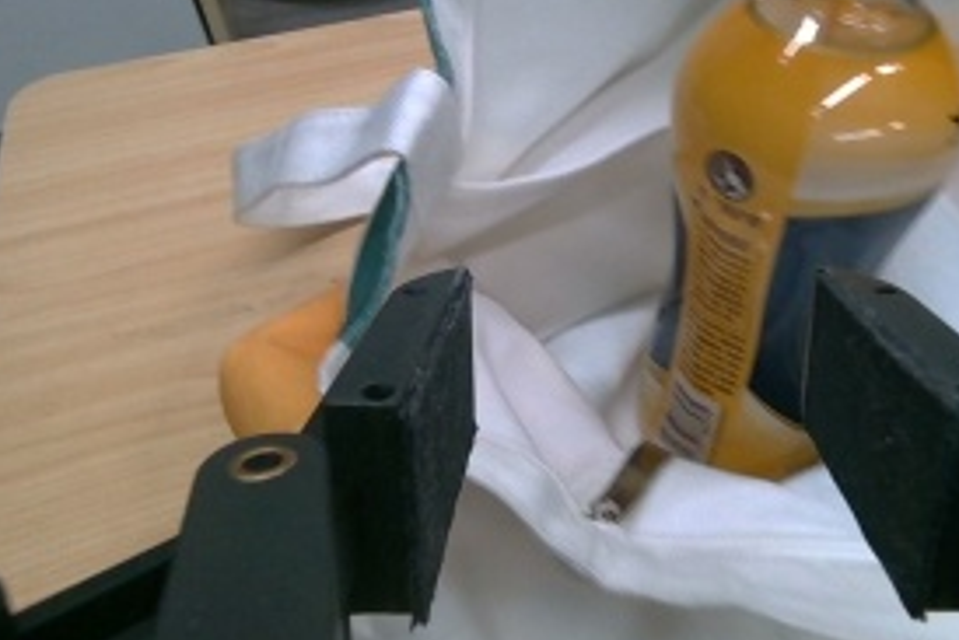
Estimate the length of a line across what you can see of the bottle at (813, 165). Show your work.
Real size ~ 5.2 cm
Endpoints: (678, 151), (943, 179)
Apparent size = sqrt((943 - 678)**2 + (179 - 151)**2) = 266 px
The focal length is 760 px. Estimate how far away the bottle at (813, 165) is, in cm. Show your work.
Distance = focal length * real size / apparent size = 760 * 5.2 / 266 = 14.9 cm
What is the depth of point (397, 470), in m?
0.073
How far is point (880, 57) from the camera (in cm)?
13.7
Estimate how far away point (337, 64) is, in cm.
40.4
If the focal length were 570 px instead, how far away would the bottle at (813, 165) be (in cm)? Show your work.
Distance = focal length * real size / apparent size = 570 * 5.2 / 266 = 11.1 cm
